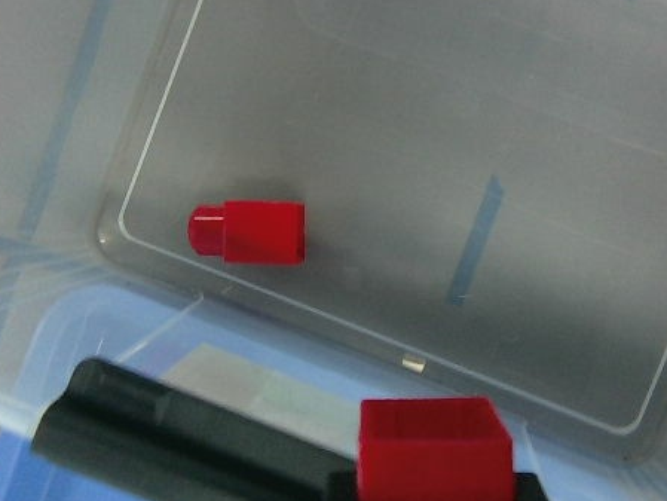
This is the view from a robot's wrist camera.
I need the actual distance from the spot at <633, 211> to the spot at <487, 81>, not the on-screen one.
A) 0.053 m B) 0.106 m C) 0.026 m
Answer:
B
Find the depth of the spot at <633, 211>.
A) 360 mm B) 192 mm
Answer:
A
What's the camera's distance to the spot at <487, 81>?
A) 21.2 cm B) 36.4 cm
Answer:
B
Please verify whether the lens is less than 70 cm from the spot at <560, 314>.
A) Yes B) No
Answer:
A
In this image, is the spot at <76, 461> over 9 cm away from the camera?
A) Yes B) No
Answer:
A
